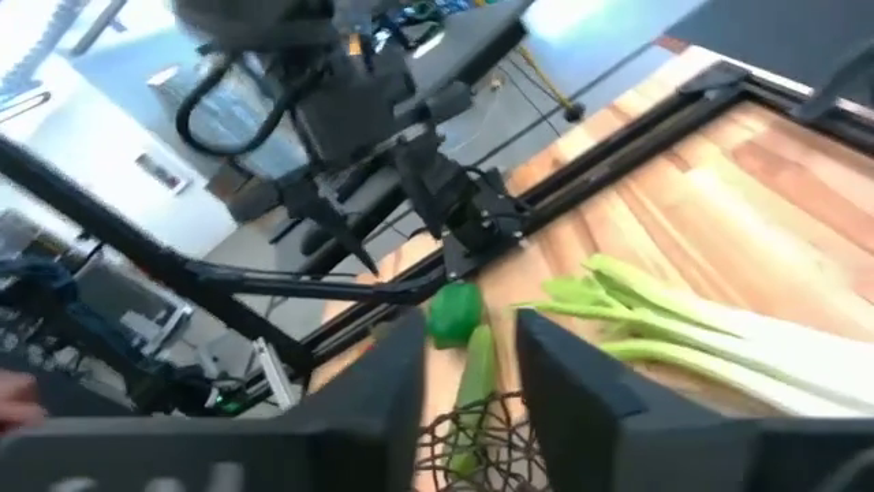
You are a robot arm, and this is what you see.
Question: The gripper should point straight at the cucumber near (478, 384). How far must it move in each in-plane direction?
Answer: 1.4 inches to the right; 9.1 inches down.

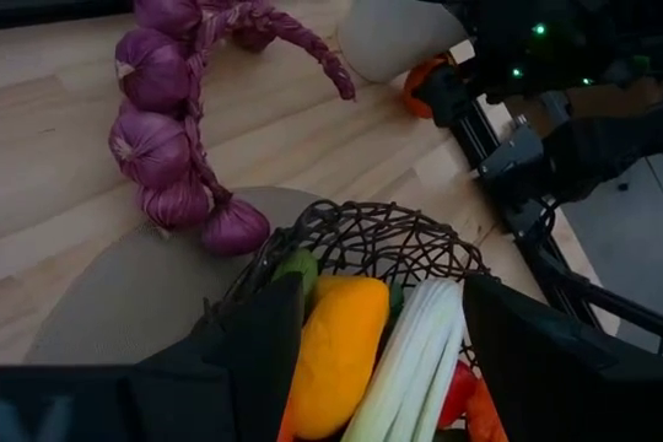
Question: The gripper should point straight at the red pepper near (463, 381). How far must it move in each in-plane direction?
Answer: 3.2 inches to the right; 7.1 inches down.

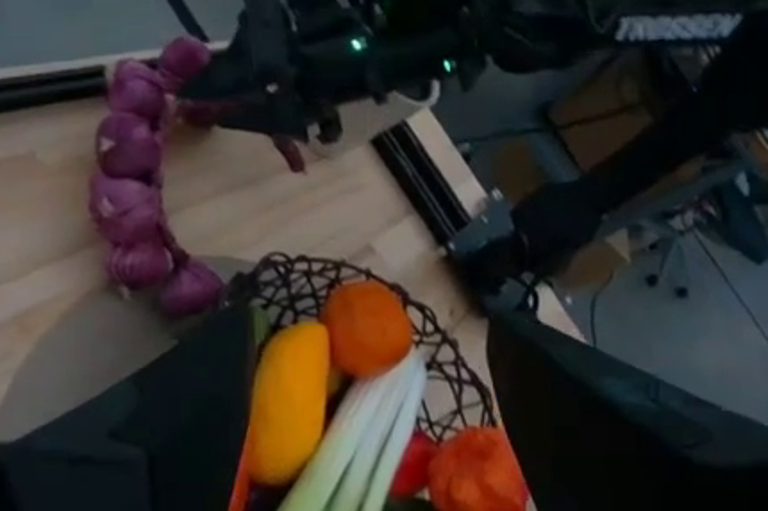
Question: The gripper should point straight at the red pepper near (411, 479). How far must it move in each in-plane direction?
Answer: 2.2 inches to the right; 10.8 inches down.

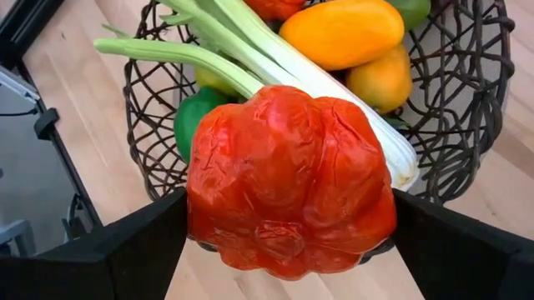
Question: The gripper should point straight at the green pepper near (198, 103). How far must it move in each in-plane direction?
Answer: 2.9 inches to the left; 0.3 inches up.

